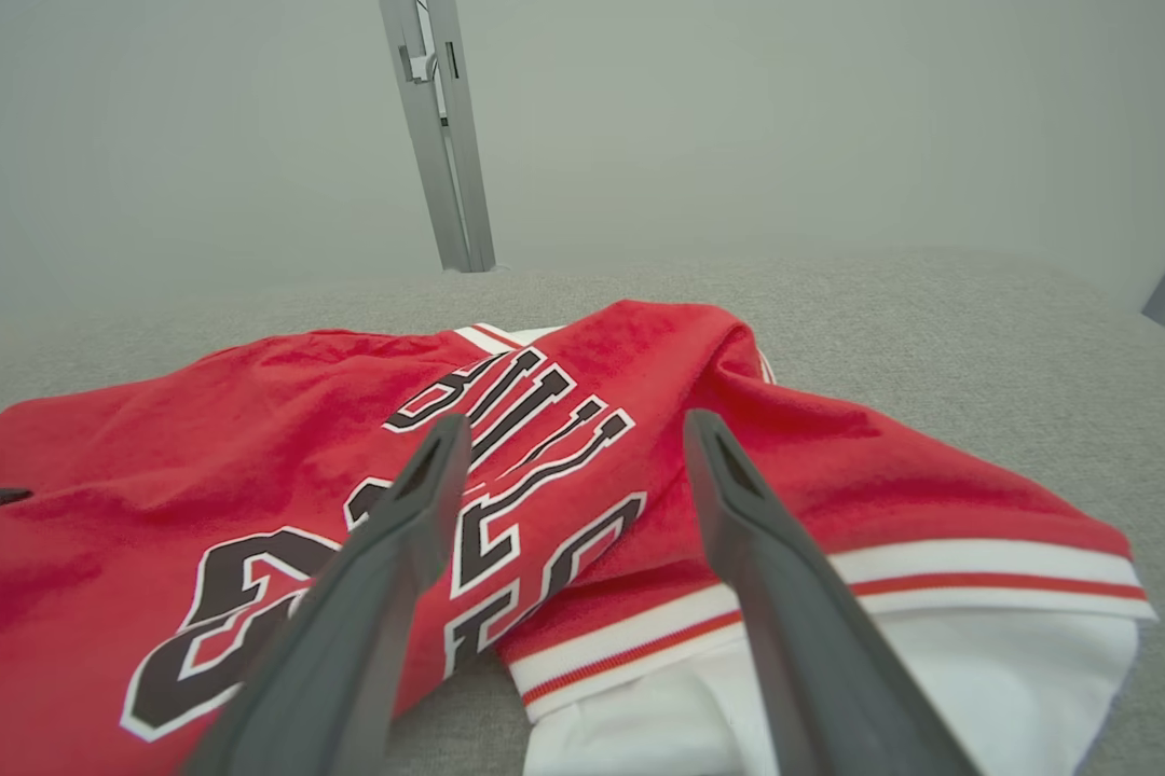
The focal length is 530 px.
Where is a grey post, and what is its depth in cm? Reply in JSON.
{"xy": [440, 141], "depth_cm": 63.5}
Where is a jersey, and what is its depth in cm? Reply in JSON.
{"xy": [244, 430], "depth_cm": 23.5}
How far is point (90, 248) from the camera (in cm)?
72.2
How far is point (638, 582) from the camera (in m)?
0.160
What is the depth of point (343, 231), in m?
0.702
